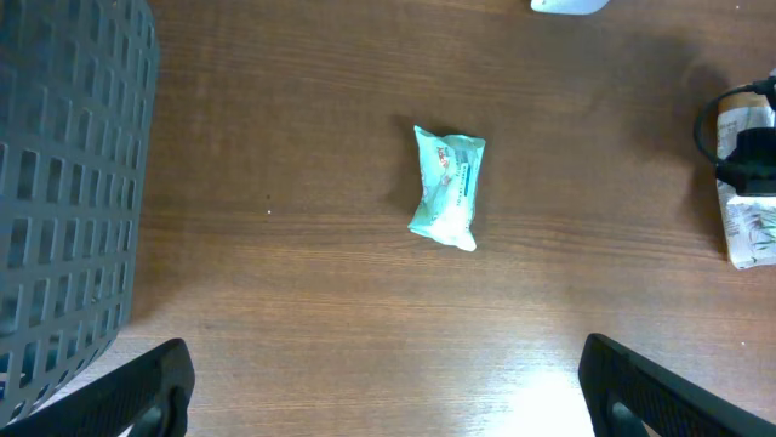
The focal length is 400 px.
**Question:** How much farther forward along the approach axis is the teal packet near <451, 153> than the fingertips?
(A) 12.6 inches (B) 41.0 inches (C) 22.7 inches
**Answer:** A

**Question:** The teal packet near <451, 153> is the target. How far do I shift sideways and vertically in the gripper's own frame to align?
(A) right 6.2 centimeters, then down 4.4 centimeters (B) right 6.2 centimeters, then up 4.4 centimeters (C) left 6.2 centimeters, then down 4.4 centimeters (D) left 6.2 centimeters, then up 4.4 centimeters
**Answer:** A

